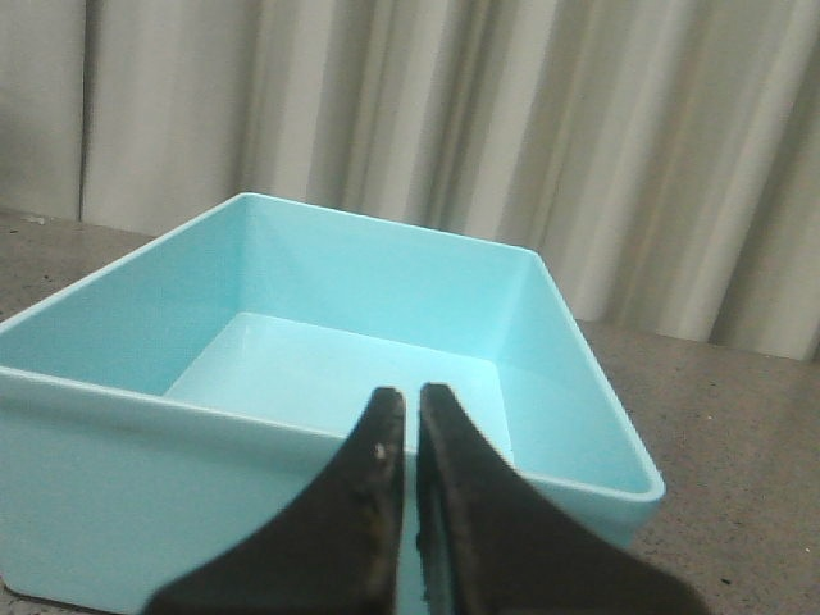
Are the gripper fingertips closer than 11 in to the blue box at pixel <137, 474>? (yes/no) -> yes
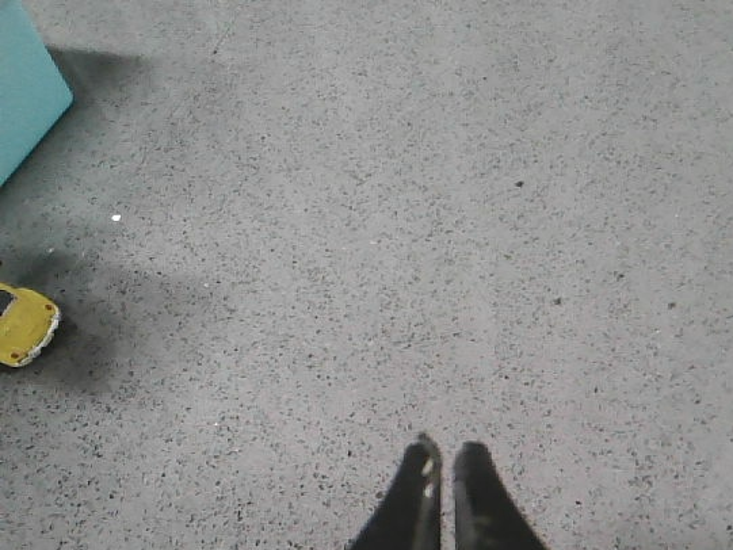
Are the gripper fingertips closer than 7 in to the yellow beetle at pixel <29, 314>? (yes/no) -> no
